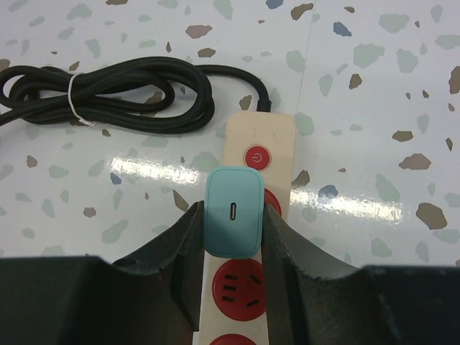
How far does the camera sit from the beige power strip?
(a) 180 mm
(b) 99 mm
(a)
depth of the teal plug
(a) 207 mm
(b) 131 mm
(b)
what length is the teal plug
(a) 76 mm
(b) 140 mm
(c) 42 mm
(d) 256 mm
(c)
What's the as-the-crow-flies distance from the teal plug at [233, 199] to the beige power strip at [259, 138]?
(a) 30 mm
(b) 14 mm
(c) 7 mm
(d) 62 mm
(d)
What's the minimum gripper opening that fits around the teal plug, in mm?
27 mm.
